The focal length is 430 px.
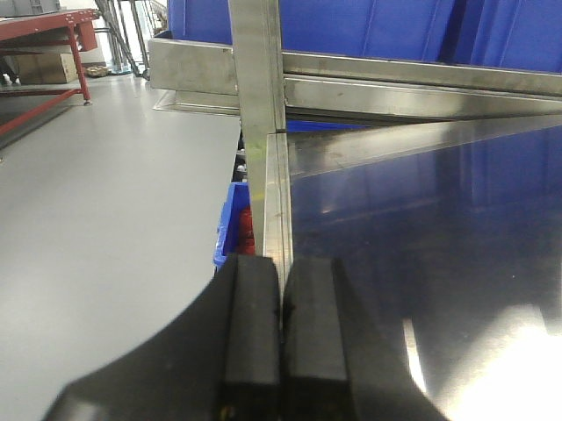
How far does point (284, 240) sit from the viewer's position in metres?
0.384

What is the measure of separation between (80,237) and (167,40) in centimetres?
131.8

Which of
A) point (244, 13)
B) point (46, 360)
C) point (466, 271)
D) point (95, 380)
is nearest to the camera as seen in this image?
point (95, 380)

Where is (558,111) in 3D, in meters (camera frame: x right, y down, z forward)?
(0.422, -0.117, 0.639)

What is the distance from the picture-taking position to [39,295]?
140.9 cm

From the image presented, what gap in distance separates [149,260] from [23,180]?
3.846 ft

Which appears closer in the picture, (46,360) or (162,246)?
(46,360)

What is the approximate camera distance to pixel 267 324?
3.40 inches

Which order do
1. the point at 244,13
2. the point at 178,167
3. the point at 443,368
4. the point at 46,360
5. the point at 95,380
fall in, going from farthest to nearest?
the point at 178,167, the point at 46,360, the point at 244,13, the point at 443,368, the point at 95,380

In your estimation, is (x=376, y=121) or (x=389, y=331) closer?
(x=389, y=331)

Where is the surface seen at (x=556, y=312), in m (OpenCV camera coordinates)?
(0.192, 0.082, 0.294)

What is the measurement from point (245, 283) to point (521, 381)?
224mm

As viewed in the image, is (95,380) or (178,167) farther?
(178,167)

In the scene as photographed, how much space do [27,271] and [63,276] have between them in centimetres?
15.2

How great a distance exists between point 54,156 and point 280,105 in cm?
235.2

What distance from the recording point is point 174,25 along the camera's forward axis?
0.681 metres

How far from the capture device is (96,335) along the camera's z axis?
1227 mm

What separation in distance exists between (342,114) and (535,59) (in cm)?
31.3

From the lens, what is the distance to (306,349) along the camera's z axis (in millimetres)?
78

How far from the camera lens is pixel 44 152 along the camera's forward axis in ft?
8.693

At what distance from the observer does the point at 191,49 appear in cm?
61.8

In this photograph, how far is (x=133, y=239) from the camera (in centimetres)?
167.4

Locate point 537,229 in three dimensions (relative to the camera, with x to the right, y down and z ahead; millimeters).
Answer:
(232, 33, 381)
